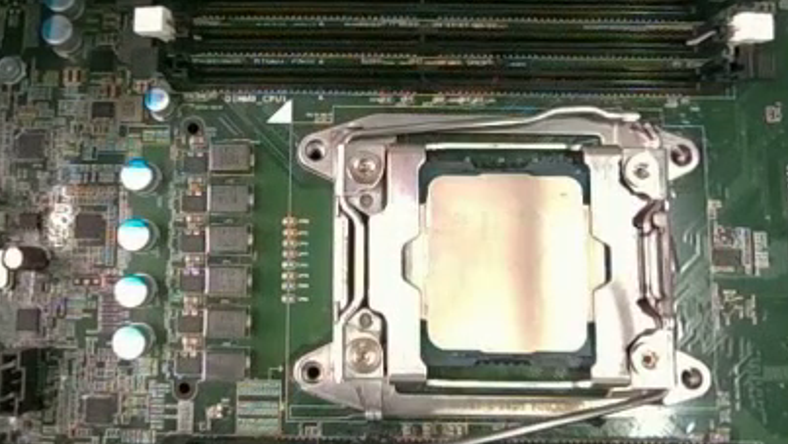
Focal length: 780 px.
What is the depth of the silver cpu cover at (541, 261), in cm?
19.3
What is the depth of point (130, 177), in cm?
19.3
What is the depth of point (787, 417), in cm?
19.0
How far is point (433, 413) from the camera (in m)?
0.190
